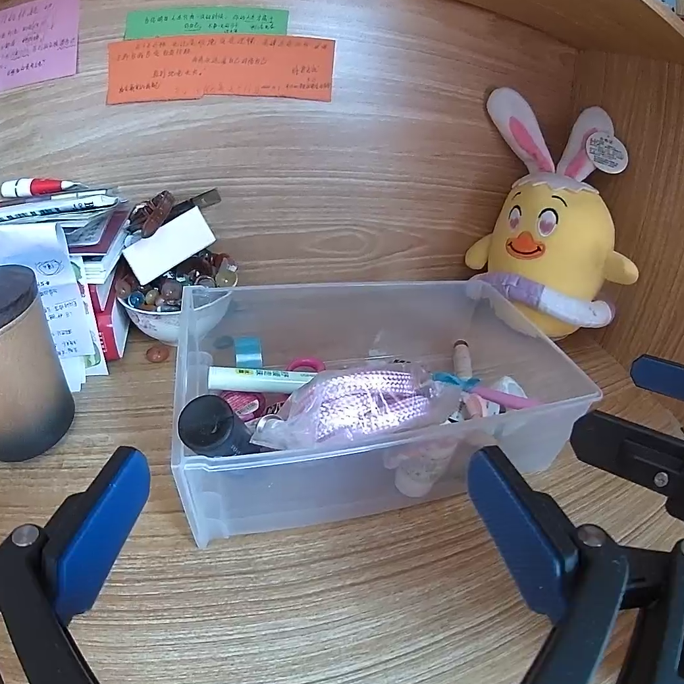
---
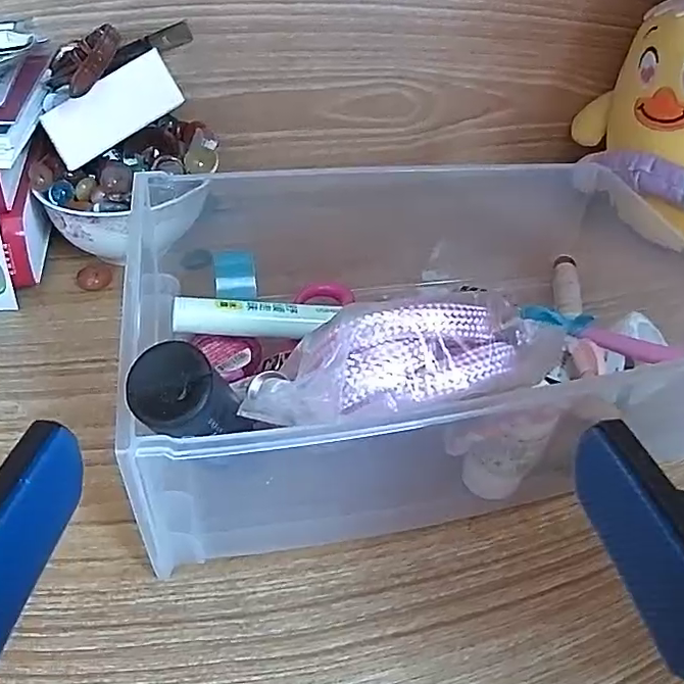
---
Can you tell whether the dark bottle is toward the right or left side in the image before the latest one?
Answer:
left
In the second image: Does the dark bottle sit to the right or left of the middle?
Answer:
left
